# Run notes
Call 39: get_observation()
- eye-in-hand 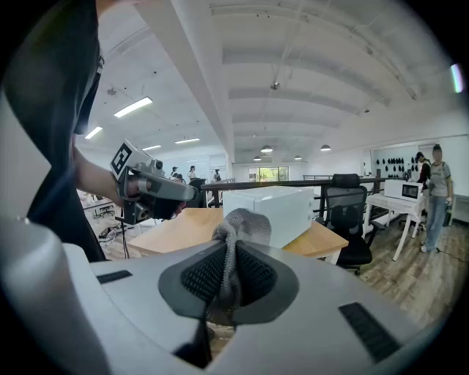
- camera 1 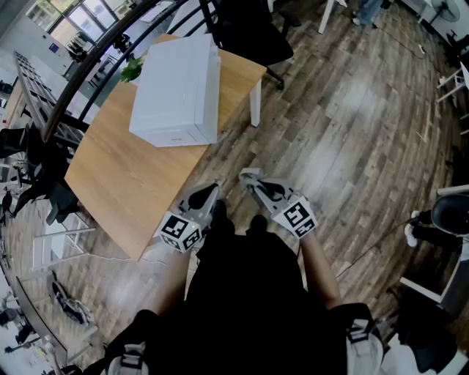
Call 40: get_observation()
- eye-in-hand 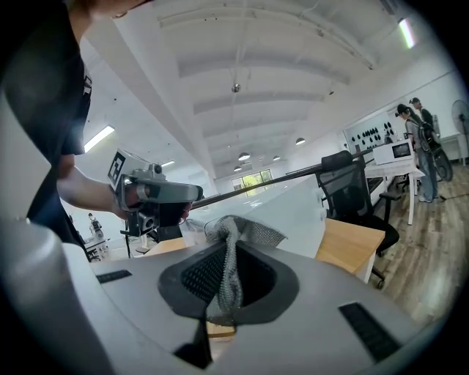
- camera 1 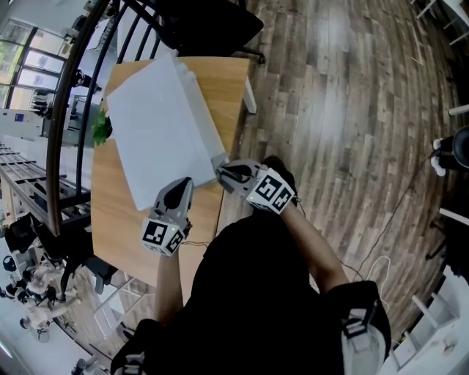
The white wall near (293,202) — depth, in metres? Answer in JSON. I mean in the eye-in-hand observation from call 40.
{"estimate_m": 0.23}
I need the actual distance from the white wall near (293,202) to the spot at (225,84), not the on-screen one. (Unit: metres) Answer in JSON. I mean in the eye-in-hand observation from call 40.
{"estimate_m": 3.43}
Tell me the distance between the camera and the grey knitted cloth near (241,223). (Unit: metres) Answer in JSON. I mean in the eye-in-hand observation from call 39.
{"estimate_m": 0.12}
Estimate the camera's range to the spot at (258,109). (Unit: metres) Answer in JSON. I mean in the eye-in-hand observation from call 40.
{"estimate_m": 3.63}
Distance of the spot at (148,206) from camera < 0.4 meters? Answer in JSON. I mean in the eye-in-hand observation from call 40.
{"estimate": true}
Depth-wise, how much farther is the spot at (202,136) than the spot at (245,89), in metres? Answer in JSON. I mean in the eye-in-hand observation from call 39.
{"estimate_m": 2.67}
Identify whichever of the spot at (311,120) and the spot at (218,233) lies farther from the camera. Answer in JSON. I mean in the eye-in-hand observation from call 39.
{"estimate": "spot at (311,120)"}
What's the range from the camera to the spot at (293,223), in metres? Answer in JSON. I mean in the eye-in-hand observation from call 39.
{"estimate_m": 0.48}
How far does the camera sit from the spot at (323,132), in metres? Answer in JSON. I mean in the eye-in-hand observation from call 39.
{"estimate_m": 4.61}
